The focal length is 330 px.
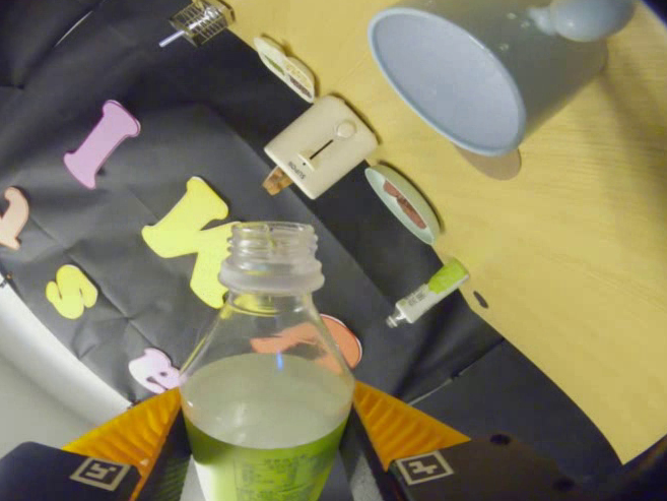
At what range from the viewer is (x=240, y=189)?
80.6 cm

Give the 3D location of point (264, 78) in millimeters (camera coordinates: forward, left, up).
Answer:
(700, 151, 494)

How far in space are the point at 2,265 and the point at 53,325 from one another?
0.38 meters

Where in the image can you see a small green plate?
(402,204)

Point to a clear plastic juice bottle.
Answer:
(265, 381)

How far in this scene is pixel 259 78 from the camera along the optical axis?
0.70m

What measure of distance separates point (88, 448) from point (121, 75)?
1.00m

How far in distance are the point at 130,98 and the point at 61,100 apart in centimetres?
28.0

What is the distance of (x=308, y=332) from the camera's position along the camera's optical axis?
0.10 meters

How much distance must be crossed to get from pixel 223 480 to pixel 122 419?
0.159 ft

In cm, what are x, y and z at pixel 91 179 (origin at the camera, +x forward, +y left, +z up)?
(76.2, 71.1, 25.0)

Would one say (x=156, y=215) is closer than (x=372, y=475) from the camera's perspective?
No

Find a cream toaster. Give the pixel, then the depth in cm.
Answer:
(321, 146), 48.7 cm

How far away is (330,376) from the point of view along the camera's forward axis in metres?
0.10

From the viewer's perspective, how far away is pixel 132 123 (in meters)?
0.71

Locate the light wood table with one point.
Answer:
[603, 259]

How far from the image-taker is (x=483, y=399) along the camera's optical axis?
85.2 cm

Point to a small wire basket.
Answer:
[199,20]

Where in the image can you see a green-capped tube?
[428, 292]

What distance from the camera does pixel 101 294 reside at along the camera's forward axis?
883mm

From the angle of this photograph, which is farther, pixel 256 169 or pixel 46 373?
pixel 46 373

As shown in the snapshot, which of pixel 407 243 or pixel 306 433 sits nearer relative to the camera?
pixel 306 433

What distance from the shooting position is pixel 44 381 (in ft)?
3.44
